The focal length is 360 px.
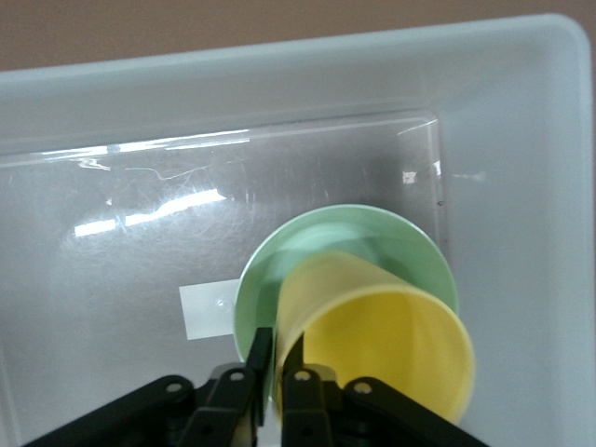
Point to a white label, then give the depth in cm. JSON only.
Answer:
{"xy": [207, 310], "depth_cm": 23.3}

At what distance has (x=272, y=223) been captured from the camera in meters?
0.23

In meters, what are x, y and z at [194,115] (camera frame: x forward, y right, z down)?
(0.189, -0.056, -0.059)

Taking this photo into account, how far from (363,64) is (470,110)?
8.6cm

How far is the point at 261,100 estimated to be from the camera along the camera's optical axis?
178mm

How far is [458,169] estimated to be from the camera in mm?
216

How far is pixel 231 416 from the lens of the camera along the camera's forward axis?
0.09 metres

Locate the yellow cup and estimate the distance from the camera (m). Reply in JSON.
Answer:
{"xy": [377, 340], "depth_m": 0.200}

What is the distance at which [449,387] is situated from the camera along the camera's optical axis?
15.6 cm

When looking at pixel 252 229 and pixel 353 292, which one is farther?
pixel 252 229

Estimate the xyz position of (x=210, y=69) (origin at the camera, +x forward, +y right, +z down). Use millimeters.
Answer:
(132, -33, -58)

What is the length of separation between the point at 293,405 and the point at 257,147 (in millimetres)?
162

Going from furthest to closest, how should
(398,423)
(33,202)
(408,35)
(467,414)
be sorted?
(467,414)
(33,202)
(408,35)
(398,423)

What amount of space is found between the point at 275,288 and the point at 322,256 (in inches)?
1.37

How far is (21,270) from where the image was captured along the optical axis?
0.22m

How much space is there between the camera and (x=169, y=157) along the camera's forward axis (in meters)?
0.22

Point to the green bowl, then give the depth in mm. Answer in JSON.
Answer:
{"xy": [349, 242], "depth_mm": 220}

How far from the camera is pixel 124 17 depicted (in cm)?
21.2

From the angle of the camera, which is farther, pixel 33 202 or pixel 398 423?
pixel 33 202

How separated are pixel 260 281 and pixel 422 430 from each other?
0.14 m
